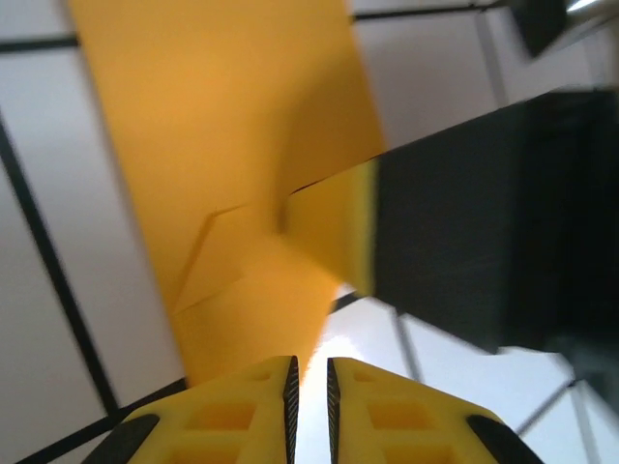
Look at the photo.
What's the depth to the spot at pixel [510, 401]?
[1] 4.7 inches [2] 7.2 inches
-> [2]
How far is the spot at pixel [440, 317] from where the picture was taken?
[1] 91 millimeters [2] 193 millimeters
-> [1]
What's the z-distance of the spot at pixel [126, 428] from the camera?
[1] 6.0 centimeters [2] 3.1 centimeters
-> [1]
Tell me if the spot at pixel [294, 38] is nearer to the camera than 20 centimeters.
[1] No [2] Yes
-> [2]
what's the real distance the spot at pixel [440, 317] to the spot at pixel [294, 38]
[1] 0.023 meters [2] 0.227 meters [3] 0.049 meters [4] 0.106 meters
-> [4]
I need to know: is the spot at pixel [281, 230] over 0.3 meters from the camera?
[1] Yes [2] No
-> [2]
